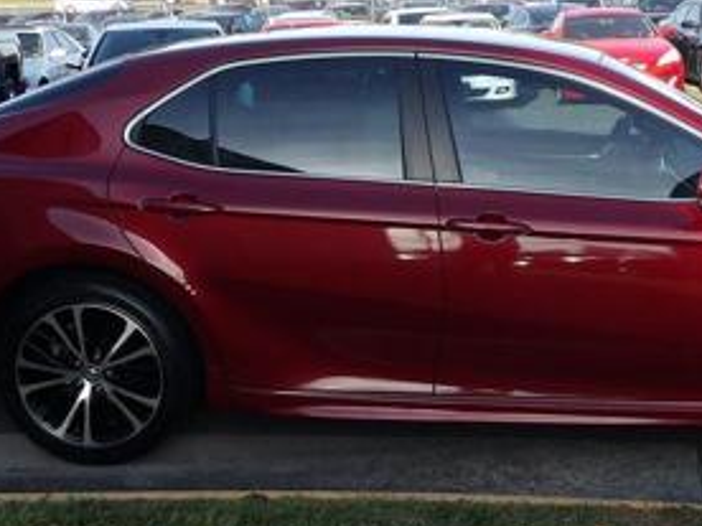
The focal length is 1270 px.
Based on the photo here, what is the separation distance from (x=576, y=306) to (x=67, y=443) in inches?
78.9

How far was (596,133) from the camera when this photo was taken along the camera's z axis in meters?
4.57

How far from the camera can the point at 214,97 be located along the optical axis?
15.8 feet

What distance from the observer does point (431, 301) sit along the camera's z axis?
4531 millimetres

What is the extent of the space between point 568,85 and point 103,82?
1.77 metres

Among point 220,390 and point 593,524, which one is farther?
point 220,390

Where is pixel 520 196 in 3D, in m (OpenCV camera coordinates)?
(0.60, -0.24, 4.47)

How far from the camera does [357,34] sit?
16.3 ft

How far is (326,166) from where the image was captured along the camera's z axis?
465 centimetres

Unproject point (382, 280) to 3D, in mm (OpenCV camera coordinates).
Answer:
(116, 64, 4549)

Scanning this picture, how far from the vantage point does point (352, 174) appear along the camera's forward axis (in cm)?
462

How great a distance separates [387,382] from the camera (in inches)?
184

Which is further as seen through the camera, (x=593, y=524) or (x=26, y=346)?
(x=26, y=346)

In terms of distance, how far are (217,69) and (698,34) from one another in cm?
1762

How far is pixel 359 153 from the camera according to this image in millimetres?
4652

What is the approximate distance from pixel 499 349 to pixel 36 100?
204cm

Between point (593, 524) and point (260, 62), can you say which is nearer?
point (593, 524)

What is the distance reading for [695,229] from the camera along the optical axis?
14.3ft

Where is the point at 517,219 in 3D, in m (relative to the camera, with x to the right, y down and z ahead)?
(0.59, -0.15, 4.42)

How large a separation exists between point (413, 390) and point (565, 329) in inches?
24.4

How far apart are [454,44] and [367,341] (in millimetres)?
1166
